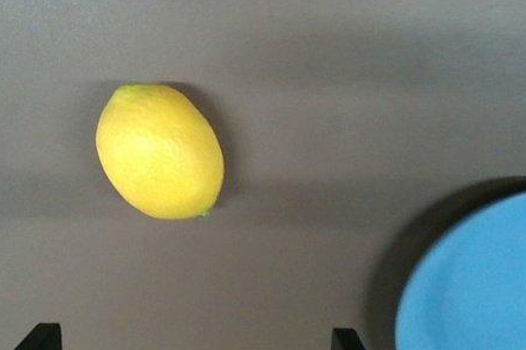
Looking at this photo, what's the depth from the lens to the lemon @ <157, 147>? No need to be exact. 24 cm
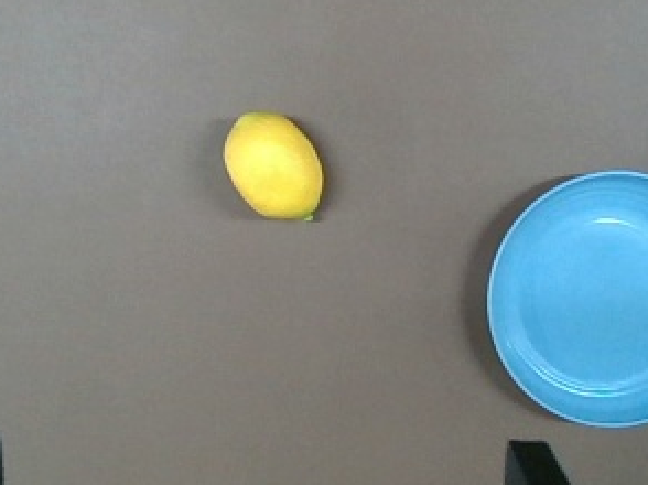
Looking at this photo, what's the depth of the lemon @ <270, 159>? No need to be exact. 61 cm
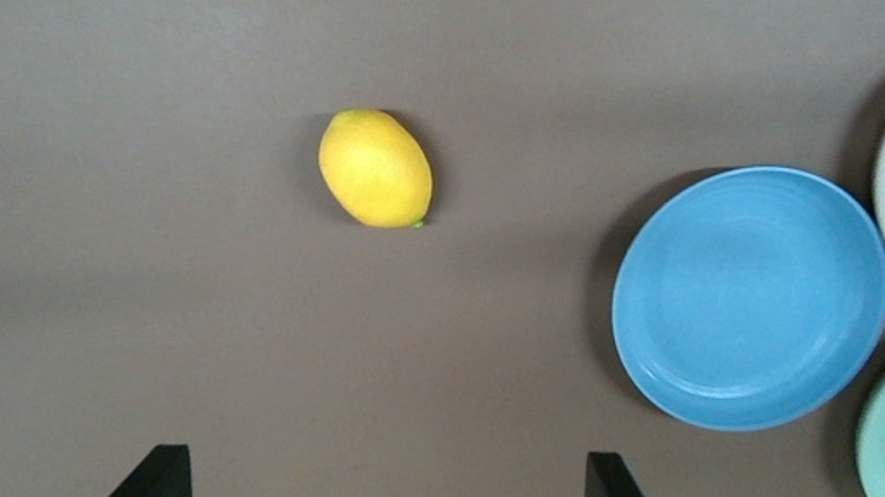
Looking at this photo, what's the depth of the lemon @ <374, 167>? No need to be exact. 41 cm
